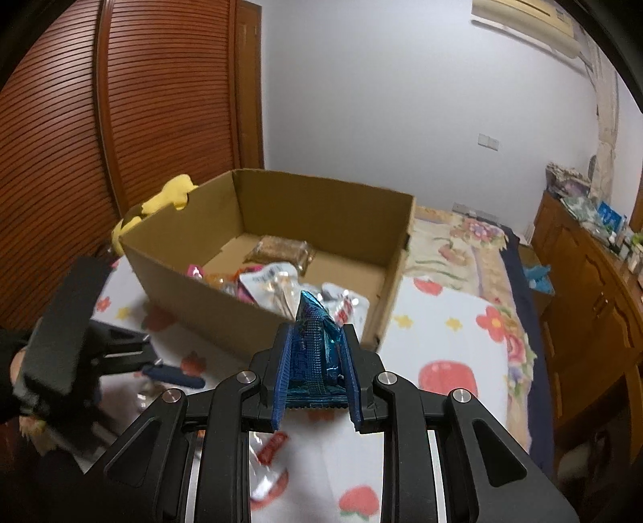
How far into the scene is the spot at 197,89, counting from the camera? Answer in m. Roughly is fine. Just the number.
0.80
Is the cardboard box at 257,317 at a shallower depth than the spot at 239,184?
yes
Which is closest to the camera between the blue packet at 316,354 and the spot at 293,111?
blue packet at 316,354
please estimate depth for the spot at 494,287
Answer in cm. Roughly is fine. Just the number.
73
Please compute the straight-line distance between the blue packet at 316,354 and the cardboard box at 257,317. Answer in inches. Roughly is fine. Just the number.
3
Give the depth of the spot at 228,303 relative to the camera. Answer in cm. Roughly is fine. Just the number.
17
